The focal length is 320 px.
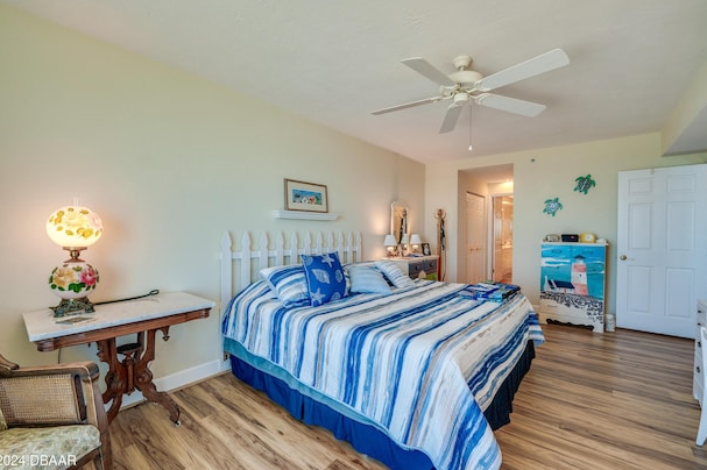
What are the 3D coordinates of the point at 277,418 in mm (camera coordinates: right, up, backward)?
(-510, -1240, -2147)

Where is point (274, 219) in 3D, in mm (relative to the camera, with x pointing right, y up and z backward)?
(-782, 154, -3148)

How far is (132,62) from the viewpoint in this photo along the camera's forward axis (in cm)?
227

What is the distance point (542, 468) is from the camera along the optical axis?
5.47ft

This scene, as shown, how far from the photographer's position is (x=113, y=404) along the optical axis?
1.94 metres

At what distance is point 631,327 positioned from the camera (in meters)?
3.92

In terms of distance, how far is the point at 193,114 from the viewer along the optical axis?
2587mm

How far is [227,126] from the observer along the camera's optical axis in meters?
2.80

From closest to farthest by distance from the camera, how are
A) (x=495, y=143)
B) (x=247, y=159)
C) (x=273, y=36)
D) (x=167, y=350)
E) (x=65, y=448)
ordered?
(x=65, y=448) < (x=273, y=36) < (x=167, y=350) < (x=247, y=159) < (x=495, y=143)

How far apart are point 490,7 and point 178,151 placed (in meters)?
2.33

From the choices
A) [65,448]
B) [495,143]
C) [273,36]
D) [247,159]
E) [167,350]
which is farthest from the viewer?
[495,143]

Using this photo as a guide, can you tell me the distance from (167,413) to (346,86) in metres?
2.80

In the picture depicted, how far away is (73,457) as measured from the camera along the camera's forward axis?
122 centimetres

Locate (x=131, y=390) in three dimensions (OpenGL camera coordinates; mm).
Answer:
(-1401, -981, -2013)

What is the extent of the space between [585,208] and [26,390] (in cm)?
554

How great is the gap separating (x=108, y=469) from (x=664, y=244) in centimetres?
534

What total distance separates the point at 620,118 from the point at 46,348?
499cm

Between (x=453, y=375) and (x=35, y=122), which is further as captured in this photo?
(x=35, y=122)

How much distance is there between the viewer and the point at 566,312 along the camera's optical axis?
4.15 meters

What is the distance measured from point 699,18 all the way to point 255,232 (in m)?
3.35

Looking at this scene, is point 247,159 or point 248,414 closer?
point 248,414

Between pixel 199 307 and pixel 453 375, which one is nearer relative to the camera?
pixel 453 375

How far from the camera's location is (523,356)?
2461 millimetres
